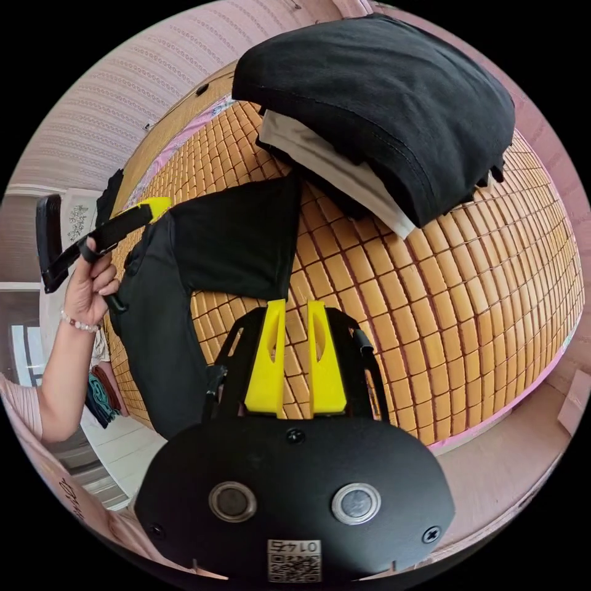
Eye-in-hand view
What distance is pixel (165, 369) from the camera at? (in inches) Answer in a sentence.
By my estimate, pixel (165, 369) is 11 in from the camera.
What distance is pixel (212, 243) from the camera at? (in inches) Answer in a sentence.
By my estimate, pixel (212, 243) is 9 in from the camera.
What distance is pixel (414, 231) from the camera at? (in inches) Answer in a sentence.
By my estimate, pixel (414, 231) is 5 in from the camera.
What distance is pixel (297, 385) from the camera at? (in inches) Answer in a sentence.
By my estimate, pixel (297, 385) is 7 in from the camera.
